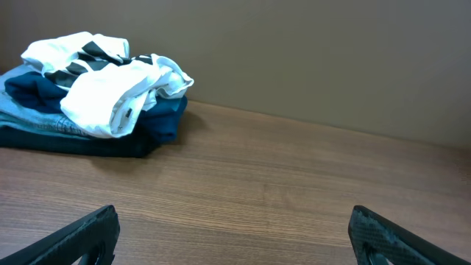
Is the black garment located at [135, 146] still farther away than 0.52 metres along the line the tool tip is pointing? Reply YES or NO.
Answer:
NO
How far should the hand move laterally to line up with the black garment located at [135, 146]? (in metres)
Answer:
left: 0.156 metres
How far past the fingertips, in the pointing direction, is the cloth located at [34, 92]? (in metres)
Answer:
0.262 metres
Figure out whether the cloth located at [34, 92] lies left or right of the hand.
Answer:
left
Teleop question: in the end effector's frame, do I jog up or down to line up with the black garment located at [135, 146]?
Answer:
down
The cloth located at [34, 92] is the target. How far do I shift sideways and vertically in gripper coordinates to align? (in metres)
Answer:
left: 0.291 metres and down: 0.026 metres
